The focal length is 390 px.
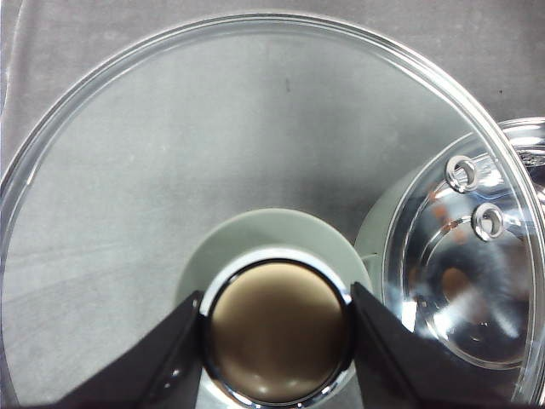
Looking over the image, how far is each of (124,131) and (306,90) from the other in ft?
0.698

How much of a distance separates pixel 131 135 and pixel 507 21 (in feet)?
1.494

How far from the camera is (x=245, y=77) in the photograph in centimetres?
45.1

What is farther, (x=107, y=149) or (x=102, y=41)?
(x=102, y=41)

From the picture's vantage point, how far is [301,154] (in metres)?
0.428

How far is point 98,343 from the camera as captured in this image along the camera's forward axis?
15.34 inches

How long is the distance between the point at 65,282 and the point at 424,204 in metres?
0.361

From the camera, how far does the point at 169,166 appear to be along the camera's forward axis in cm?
43.1

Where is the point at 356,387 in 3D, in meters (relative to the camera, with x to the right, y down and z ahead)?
(0.019, 0.048, 0.101)

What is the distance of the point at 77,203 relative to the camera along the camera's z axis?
1.390ft

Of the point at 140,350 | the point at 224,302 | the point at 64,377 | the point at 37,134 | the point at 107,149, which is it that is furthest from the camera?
the point at 107,149

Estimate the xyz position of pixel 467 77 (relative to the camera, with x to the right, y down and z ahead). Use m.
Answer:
(0.208, -0.143, 0.440)

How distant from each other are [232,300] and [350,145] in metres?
0.346

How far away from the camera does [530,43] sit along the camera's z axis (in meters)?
0.447

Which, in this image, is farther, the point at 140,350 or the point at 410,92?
the point at 410,92

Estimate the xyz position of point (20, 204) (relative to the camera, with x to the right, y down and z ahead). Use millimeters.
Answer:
(-109, 0, 162)

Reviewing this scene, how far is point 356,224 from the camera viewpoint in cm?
40.8

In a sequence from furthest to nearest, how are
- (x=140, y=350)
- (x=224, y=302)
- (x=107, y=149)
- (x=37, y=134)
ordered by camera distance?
(x=107, y=149), (x=37, y=134), (x=224, y=302), (x=140, y=350)

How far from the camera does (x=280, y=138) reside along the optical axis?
1.421 feet

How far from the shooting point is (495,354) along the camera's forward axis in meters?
0.343

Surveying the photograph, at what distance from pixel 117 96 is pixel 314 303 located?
0.427m

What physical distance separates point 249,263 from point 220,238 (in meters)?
0.023
